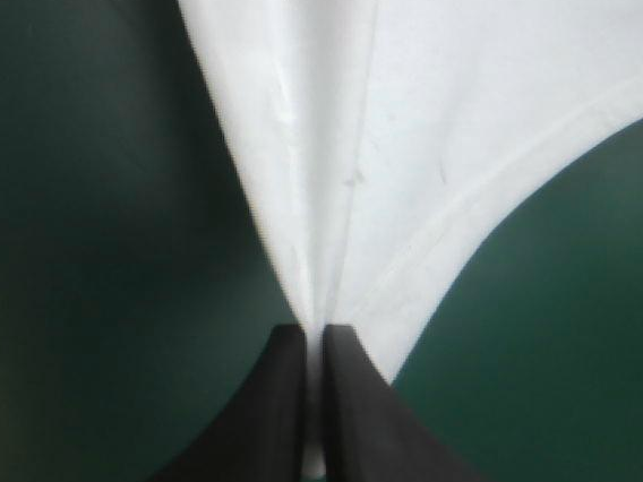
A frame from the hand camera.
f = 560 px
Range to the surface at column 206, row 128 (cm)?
26.3
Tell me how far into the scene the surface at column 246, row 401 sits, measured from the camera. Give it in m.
0.087
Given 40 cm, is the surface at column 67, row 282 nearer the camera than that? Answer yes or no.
Yes.
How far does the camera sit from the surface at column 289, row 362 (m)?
0.099
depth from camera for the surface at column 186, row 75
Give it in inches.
10.2
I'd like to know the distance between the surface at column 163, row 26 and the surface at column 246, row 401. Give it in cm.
21.8
